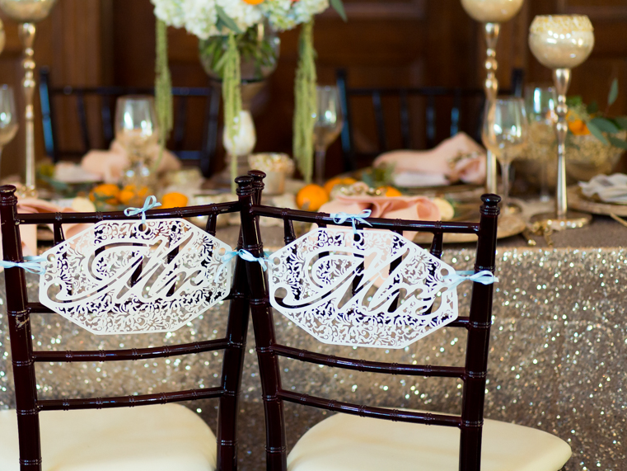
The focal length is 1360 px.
The physical width of the blush pink napkin @ (x=386, y=213) comes out to 0.21 meters.
From one end to the other, the tall flower vase is roughly 0.31 meters.
Taking depth into account, the blush pink napkin @ (x=386, y=213) and the gold charger plate @ (x=460, y=238) are 0.14 meters apart.
The distance separating the mercury glass votive holder @ (x=491, y=12) and the tall flower vase @ (x=249, y=87) is roughly 0.50 meters.
